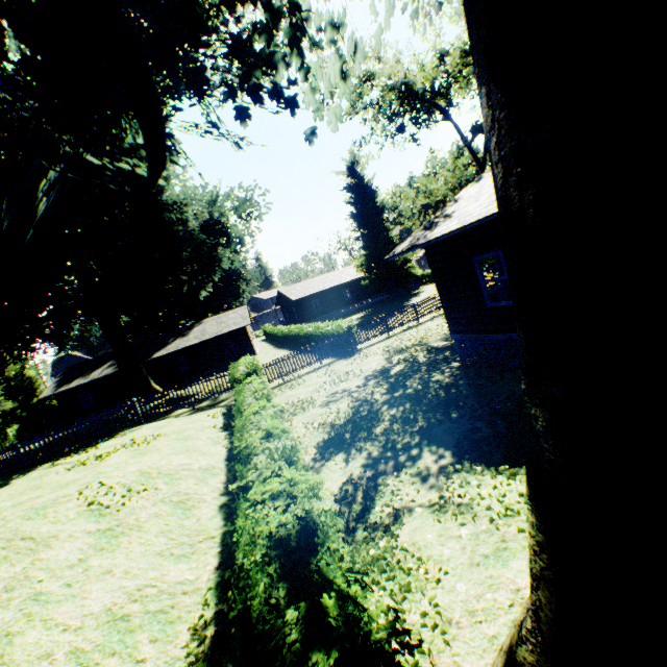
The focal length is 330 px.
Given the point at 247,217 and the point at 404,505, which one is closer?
the point at 404,505

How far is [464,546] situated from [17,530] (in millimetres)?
8187

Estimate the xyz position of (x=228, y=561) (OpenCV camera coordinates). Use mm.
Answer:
(-1910, 4153, 6082)

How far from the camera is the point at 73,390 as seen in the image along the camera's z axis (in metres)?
34.1

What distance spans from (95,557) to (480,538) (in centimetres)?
661

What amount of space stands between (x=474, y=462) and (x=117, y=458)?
32.8 feet

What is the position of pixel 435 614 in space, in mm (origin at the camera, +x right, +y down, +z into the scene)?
(1075, 2972, 3529)

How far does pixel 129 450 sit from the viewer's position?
427 inches

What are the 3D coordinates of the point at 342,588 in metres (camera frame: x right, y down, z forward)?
(0.07, 2.14, 2.80)

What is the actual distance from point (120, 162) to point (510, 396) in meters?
10.6

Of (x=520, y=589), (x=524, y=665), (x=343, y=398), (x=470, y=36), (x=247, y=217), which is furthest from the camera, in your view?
(x=247, y=217)

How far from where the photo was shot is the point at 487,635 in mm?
3184

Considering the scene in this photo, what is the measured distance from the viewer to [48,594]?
5.23m

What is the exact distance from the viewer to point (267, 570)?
132 inches

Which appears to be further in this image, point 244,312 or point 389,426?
point 244,312

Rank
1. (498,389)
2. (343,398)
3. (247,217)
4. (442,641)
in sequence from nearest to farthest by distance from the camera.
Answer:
(442,641) < (498,389) < (343,398) < (247,217)

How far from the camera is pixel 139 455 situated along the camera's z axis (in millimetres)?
10008

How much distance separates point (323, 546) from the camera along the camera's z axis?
3270 millimetres

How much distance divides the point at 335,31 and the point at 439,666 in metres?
10.9

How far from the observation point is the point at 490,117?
4.45 ft

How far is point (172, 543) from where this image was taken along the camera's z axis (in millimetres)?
6637

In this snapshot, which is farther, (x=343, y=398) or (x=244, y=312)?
(x=244, y=312)

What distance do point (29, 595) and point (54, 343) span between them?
110 feet
